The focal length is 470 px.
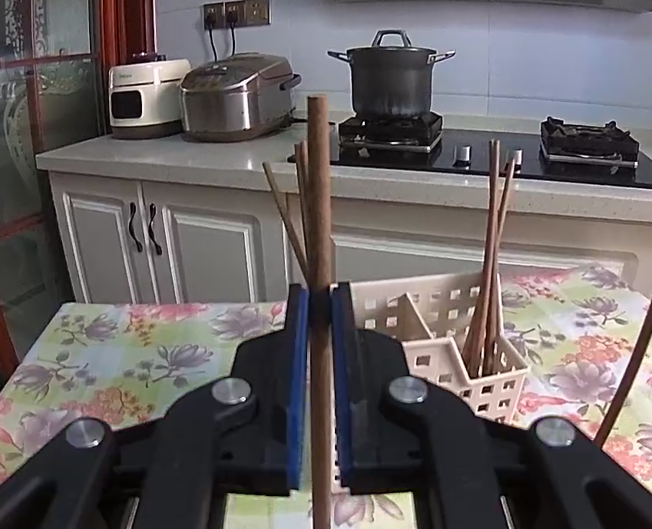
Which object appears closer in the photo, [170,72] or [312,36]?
[170,72]

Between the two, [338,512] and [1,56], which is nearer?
[338,512]

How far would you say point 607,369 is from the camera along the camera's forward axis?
45.2 centimetres

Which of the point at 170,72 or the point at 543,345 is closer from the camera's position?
the point at 543,345

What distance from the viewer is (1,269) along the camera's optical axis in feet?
4.12

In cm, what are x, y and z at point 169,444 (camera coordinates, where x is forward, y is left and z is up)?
(6.7, 2.3, -2.8)

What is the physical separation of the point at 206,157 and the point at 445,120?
0.69 metres

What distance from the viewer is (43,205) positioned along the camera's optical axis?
1.39 meters

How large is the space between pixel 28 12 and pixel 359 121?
111.3cm

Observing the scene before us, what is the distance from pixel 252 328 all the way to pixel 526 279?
393 mm

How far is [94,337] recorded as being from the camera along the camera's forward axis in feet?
1.75

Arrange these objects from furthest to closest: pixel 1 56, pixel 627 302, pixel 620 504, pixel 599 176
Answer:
1. pixel 1 56
2. pixel 599 176
3. pixel 627 302
4. pixel 620 504

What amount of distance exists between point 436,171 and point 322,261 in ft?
2.50

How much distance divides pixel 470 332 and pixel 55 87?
5.042 ft

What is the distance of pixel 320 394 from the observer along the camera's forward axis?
0.424 ft

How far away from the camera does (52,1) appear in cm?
119.5

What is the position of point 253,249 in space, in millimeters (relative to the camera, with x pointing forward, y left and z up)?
(1014, 156, 32)

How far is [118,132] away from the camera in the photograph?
4.181ft

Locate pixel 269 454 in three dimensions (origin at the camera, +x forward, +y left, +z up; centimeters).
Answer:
(7.1, 0.9, -3.0)

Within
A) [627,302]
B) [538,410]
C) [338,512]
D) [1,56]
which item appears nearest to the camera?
[338,512]

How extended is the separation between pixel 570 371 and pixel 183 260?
0.89m

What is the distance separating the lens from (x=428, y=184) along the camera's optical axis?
79.3 cm

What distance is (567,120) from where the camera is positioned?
1.18 meters
